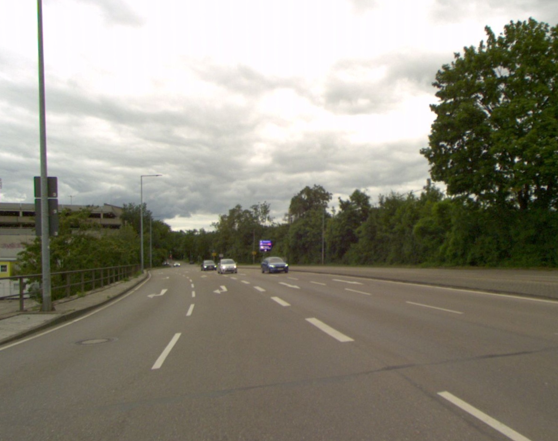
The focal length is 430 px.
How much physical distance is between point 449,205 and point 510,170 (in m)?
12.3

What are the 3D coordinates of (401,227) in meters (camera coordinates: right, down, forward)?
(12.02, 0.69, 40.92)

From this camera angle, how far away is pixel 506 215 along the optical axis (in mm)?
27783

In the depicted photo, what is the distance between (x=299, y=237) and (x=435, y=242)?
35100 millimetres

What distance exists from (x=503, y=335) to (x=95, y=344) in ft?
26.4

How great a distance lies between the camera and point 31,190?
1293cm

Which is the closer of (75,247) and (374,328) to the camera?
(374,328)

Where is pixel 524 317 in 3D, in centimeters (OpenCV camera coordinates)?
(582, 227, 945)

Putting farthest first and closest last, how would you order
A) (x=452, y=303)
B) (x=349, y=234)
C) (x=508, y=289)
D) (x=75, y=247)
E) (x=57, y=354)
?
(x=349, y=234) → (x=75, y=247) → (x=508, y=289) → (x=452, y=303) → (x=57, y=354)

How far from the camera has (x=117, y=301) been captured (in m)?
18.5

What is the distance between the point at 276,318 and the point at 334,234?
154 ft

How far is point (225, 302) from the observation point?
1600 centimetres

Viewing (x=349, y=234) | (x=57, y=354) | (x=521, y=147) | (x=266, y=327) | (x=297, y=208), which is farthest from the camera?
(x=297, y=208)

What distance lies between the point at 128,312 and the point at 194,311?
2.32 m

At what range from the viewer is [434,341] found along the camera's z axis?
24.3 feet

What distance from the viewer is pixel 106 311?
50.6ft

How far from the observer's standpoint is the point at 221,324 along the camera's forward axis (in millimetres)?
10876

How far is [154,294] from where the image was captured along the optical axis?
21272mm

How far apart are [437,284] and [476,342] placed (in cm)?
1140

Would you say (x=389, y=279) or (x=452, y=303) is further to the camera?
(x=389, y=279)

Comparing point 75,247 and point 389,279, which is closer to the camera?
point 389,279

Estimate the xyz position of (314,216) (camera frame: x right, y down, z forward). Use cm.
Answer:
(564, -45, 6443)

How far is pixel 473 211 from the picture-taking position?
104ft
